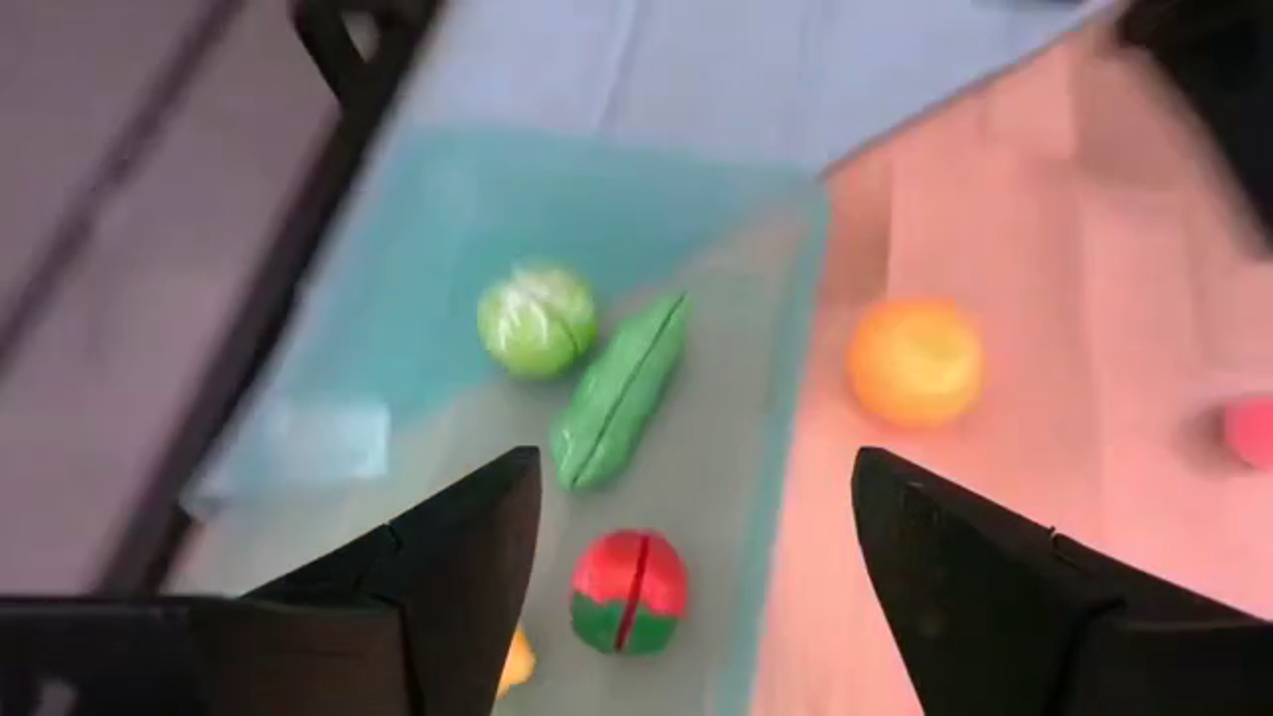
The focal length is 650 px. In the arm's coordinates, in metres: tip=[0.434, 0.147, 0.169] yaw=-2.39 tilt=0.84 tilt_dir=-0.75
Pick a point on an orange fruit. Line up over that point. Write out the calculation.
Orange fruit: at (917, 357)
Going straight down, the gripper lands at: (706, 609)
Gap right in the picture ≈ 0.087 m
Gap up in the picture ≈ 0.086 m
Picture right, in the arm's axes = (cos(yaw), sin(yaw)) = (cos(-2.39), sin(-2.39)) = (-0.731, -0.683)
Picture up, in the arm's axes = (-sin(yaw), cos(yaw)) = (0.683, -0.731)
Move = gap right * picture right + gap up * picture up = 0.087 * (-0.731, -0.683) + 0.086 * (0.683, -0.731) = (-0.005, -0.122) m
Goal = tip + move = (0.434, 0.147) + (-0.005, -0.122) = (0.429, 0.025) m
Distance to move = sqrt((-0.005)^2 + (-0.122)^2) = 0.122 m
Lined up before moving (within 0.02 m)? 0.122 >= 0.02, so no
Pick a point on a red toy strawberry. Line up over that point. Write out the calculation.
Red toy strawberry: at (629, 583)
Going straight down, the gripper lands at: (706, 609)
Gap right in the picture ≈ -0.027 m
Gap up in the picture ≈ 0.003 m
Picture right, in the arm's axes = (cos(yaw), sin(yaw)) = (cos(-2.39), sin(-2.39)) = (-0.731, -0.683)
Picture up, in the arm's axes = (-sin(yaw), cos(yaw)) = (0.683, -0.731)
Move = gap right * picture right + gap up * picture up = -0.027 * (-0.731, -0.683) + 0.003 * (0.683, -0.731) = (0.022, 0.016) m
Goal = tip + move = (0.434, 0.147) + (0.022, 0.016) = (0.456, 0.163) m
Distance to move = sqrt(0.022^2 + 0.016^2) = 0.027 m
Lined up before moving (within 0.02 m)? 0.027 >= 0.02, so no
